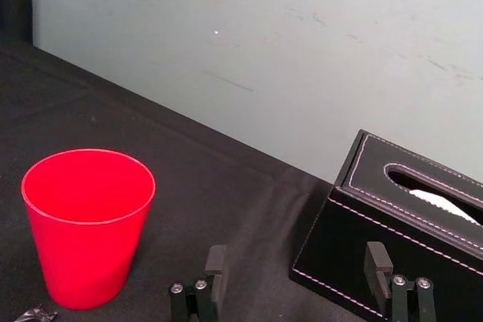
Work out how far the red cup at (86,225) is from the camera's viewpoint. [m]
0.157 meters.
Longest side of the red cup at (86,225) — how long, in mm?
94 millimeters.
